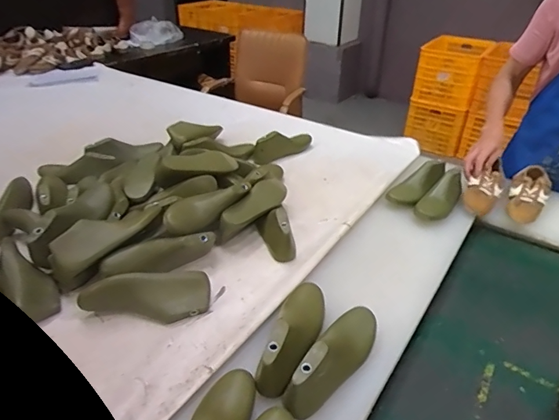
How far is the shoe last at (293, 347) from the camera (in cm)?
71.9
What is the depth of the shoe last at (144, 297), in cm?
78.3
